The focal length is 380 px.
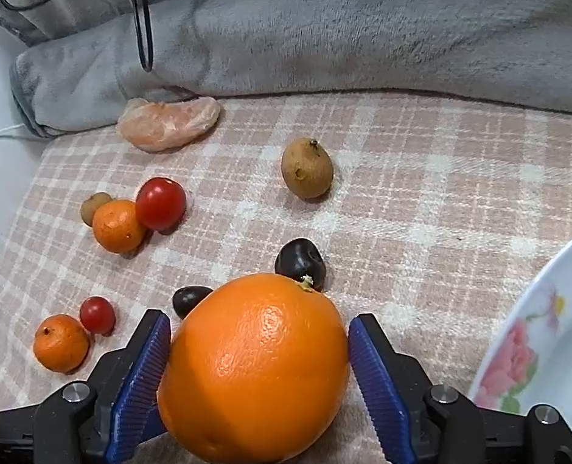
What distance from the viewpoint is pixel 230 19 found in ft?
0.662

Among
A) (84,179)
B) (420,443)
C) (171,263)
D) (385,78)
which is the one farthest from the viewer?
(84,179)

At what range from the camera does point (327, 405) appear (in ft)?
0.378

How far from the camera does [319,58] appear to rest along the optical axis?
196 mm

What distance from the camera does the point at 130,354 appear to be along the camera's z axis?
8.8 centimetres

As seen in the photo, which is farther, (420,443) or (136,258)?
(136,258)

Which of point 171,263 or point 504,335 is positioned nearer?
point 504,335

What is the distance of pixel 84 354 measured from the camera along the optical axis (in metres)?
0.215

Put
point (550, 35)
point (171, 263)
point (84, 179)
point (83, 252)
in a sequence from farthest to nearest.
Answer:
point (84, 179) > point (83, 252) > point (171, 263) > point (550, 35)

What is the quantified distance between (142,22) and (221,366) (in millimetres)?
264

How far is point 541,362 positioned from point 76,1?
0.412m

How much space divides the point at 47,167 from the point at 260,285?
34.4 centimetres

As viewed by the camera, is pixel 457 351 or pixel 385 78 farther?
pixel 385 78

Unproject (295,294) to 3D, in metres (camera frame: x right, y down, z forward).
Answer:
(0.003, 0.021, 0.124)

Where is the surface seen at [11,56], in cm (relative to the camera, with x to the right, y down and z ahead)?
(-32.2, -21.0, 32.1)

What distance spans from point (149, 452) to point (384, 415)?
6.02 inches

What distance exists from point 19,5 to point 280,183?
33.6 cm

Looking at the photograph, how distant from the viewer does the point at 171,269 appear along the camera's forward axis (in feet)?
0.716

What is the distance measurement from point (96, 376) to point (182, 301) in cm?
10.2

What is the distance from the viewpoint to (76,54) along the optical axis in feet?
0.955

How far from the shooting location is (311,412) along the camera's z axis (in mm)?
111

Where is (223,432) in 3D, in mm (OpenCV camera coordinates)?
(-18, 62, 102)

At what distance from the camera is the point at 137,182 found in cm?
26.4
